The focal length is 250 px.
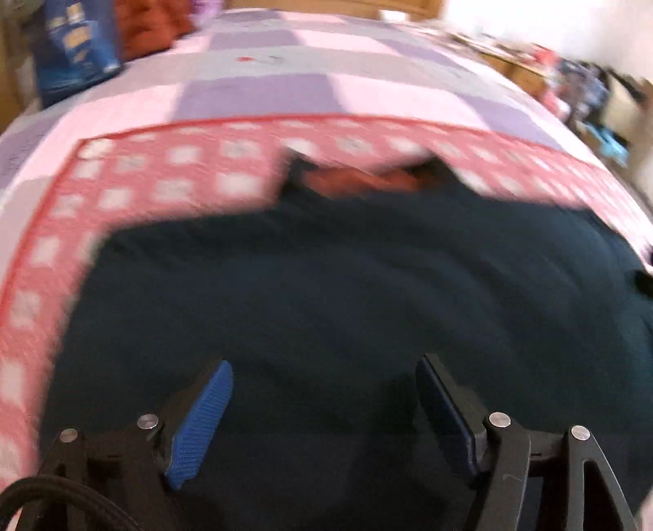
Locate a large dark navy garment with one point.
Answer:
(346, 294)

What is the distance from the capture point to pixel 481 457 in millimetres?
54

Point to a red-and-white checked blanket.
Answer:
(163, 180)

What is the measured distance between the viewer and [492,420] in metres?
0.063

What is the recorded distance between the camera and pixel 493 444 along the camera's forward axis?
2.18 inches

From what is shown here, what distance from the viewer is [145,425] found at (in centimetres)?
5.8

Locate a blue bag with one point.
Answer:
(73,44)
